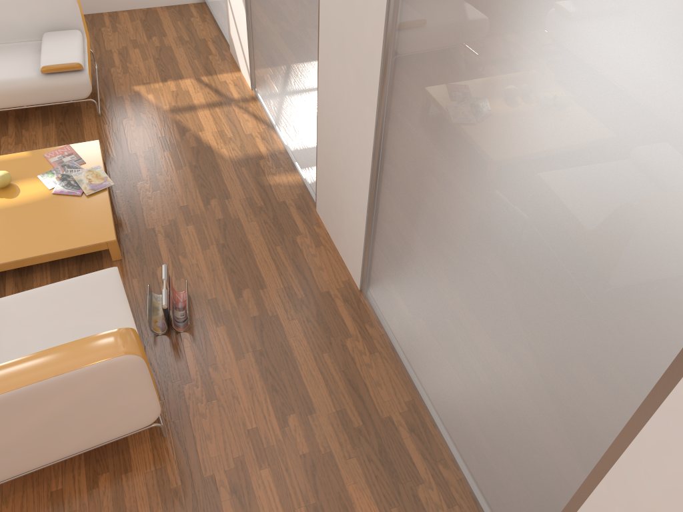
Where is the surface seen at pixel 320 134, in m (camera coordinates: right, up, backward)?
(-0.11, 0.66, -3.22)

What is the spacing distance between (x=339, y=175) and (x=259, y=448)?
1398 millimetres

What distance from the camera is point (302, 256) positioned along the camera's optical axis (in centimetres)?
336

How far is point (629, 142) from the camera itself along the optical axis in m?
1.25

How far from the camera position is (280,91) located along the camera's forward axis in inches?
153

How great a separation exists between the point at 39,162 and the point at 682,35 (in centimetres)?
356

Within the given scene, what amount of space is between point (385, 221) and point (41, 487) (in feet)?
5.88

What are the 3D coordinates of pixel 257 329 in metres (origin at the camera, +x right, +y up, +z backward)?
(-0.42, -0.37, -2.97)

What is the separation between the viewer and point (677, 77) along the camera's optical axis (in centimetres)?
111

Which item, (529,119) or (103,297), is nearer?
(529,119)

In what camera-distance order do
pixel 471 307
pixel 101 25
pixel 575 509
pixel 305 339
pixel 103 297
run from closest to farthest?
pixel 575 509, pixel 471 307, pixel 103 297, pixel 305 339, pixel 101 25

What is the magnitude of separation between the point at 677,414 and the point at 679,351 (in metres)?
0.15

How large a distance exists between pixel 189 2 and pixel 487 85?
4.95 meters

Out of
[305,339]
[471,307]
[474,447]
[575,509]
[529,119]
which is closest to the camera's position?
[529,119]

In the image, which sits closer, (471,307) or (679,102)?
(679,102)

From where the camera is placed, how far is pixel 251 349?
2886 mm

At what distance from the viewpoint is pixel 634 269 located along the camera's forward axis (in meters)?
1.32

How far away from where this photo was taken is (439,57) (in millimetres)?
1900

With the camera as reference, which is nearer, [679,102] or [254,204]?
[679,102]

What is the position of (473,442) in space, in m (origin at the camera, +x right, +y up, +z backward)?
(0.52, -0.73, -2.31)

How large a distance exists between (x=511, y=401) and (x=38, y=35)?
419 centimetres

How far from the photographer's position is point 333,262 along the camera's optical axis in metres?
3.34

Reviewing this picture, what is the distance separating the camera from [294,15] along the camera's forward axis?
324 centimetres
